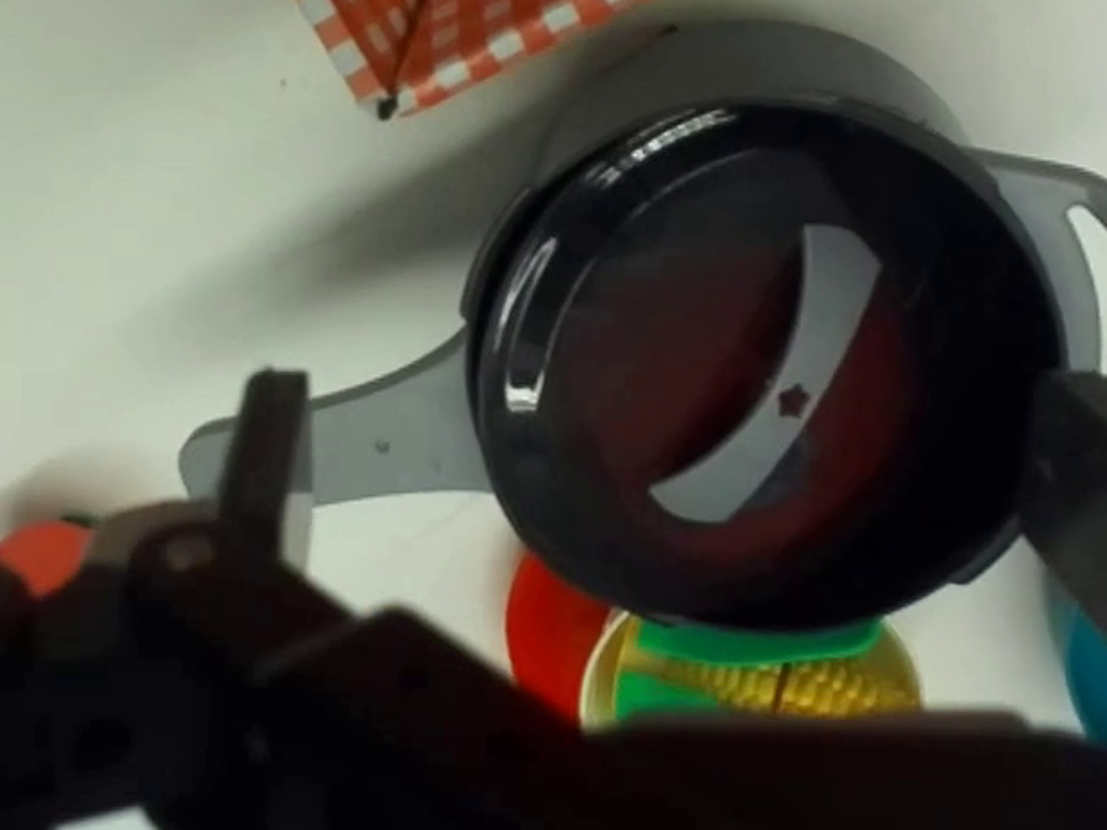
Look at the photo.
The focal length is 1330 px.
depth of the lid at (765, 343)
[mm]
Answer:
256 mm
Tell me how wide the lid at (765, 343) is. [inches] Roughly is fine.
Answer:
4 in
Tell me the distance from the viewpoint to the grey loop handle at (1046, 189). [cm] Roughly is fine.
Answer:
24 cm
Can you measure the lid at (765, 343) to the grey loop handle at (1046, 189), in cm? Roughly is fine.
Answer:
6 cm
